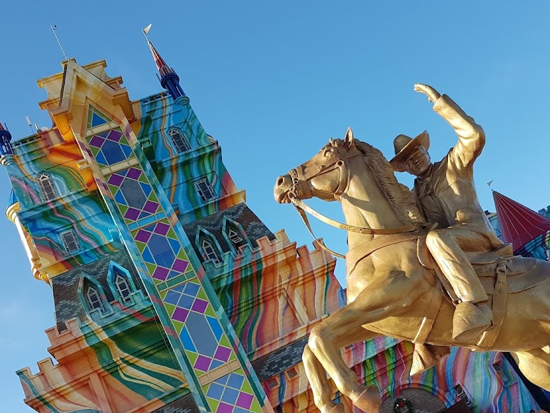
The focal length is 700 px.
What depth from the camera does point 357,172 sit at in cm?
503

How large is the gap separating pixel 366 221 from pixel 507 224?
69.1 ft

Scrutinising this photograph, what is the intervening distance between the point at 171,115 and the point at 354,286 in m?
17.4

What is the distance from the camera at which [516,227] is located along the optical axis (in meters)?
24.2

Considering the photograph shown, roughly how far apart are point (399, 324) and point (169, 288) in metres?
11.8

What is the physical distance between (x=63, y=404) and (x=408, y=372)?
7.85 m

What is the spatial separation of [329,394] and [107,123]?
14.9 m

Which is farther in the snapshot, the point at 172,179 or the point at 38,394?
the point at 172,179

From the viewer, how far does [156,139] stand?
20813mm

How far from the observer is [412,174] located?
5319mm

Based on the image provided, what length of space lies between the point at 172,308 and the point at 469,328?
1202 cm

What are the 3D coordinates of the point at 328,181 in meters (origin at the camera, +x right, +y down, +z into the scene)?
(0.39, -0.18, 5.03)

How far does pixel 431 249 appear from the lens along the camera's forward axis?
4600mm

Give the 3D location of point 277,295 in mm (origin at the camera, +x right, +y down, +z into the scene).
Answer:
(73, 2168, 17064)

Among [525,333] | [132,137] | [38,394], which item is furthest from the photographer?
[132,137]

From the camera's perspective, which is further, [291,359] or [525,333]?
[291,359]

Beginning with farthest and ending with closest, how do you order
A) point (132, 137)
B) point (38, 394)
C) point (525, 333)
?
point (132, 137), point (38, 394), point (525, 333)

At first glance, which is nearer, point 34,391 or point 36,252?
point 34,391

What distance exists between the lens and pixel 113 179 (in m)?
17.1

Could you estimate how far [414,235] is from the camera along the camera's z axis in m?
4.82

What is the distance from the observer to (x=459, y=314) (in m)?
4.39

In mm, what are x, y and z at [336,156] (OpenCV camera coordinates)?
(452, -365, 5087)

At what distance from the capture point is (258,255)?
17.1m
